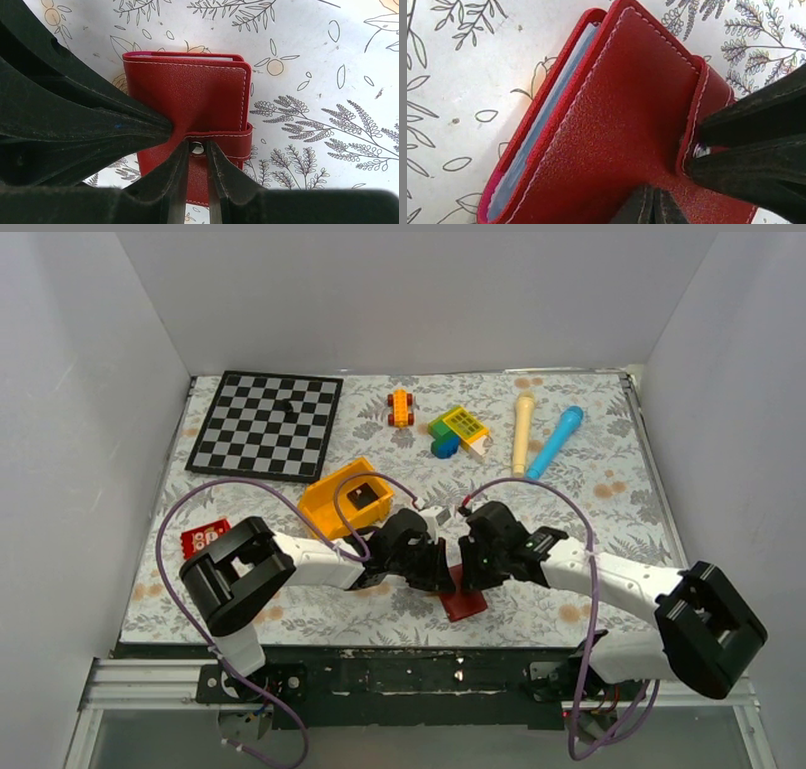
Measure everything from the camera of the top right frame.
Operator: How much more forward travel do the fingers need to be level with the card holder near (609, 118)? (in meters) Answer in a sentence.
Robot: In the gripper's forward direction, the gap from the tips to the card holder near (609, 118) measures 0.010 meters.
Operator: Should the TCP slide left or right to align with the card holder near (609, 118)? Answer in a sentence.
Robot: With the gripper as reference, the card holder near (609, 118) sits to the left.
